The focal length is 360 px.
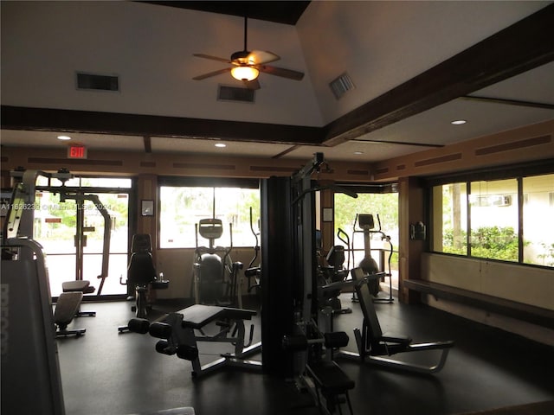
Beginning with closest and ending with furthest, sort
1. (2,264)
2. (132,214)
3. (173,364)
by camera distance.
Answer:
(2,264) < (173,364) < (132,214)

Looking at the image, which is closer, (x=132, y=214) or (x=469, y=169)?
(x=469, y=169)

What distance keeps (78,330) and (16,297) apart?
9.80 feet

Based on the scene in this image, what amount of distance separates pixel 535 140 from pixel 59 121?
519cm

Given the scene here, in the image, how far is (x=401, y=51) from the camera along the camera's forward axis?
2.91m

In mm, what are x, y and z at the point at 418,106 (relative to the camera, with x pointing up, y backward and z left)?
(864, -3125, -1213)

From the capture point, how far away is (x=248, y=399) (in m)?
3.04

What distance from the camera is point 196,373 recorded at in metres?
3.43

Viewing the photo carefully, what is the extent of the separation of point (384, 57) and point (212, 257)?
159 inches

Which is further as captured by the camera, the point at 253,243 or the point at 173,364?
the point at 253,243

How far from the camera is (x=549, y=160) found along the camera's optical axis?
14.2ft

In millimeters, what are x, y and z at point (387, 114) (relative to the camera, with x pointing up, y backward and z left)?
(862, -3379, -1023)

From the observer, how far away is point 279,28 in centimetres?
354

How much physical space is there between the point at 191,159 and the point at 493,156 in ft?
15.0

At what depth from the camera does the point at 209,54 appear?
3.60 meters

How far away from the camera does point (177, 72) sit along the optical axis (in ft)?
12.1

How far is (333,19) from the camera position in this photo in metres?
3.18

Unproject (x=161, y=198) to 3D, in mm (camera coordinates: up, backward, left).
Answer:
(167, -6715, 2128)

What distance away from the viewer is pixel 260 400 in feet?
9.89

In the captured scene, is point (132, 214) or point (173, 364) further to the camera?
point (132, 214)

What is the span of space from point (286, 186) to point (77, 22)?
236cm

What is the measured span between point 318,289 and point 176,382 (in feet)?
5.17

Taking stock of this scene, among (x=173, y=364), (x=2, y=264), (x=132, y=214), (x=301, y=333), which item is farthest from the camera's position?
(x=132, y=214)
